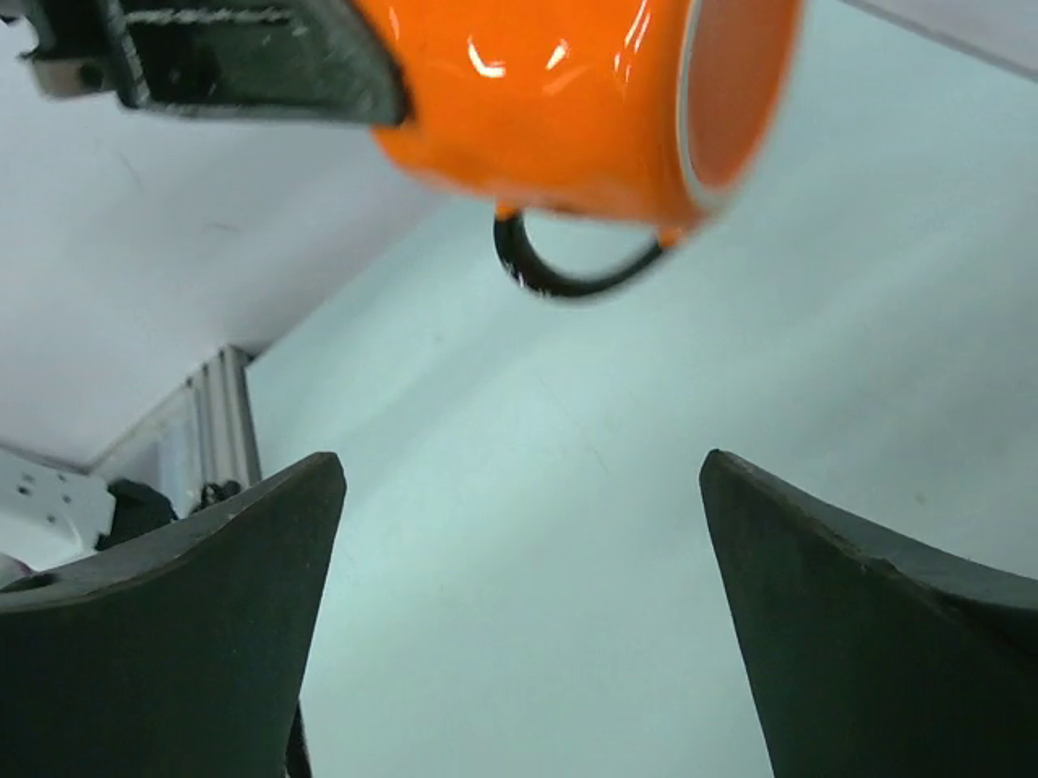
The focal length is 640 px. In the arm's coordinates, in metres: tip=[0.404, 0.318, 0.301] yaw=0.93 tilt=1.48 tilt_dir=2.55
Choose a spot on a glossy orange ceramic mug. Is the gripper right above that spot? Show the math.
Glossy orange ceramic mug: at (604, 109)
Spot straight below the gripper: (753, 659)
Offset right in the picture ≈ 0.044 m, after correcting for the viewing angle (in raw pixels, the point is left of the landing spot)
Offset up in the picture ≈ 0.044 m
Picture right, in the arm's axes = (cos(yaw), sin(yaw)) = (cos(0.93), sin(0.93)) = (0.598, 0.802)
Picture up, in the arm's axes = (-sin(yaw), cos(yaw)) = (-0.802, 0.598)
Move = offset right × picture right + offset up × picture up = 0.044 × (0.598, 0.802) + 0.044 × (-0.802, 0.598) = (-0.009, 0.062) m
Target = tip + move = (0.404, 0.318) + (-0.009, 0.062) = (0.395, 0.380) m
Distance to move = √((-0.009)² + 0.062²) = 0.063 m
Lined up (within 0.02 m)? 0.063 ≥ 0.02, so no
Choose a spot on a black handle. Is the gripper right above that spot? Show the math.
Black handle: at (516, 252)
Spot straight below the gripper: (753, 659)
Offset right in the picture ≈ -0.008 m
Offset up in the picture ≈ 0.083 m
Picture right, in the arm's axes = (cos(yaw), sin(yaw)) = (cos(0.93), sin(0.93)) = (0.598, 0.802)
Picture up, in the arm's axes = (-sin(yaw), cos(yaw)) = (-0.802, 0.598)
Move = offset right × picture right + offset up × picture up = -0.008 × (0.598, 0.802) + 0.083 × (-0.802, 0.598) = (-0.071, 0.043) m
Target = tip + move = (0.404, 0.318) + (-0.071, 0.043) = (0.333, 0.361) m
Distance to move = √((-0.071)² + 0.043²) = 0.083 m
Lined up (within 0.02 m)? 0.083 ≥ 0.02, so no
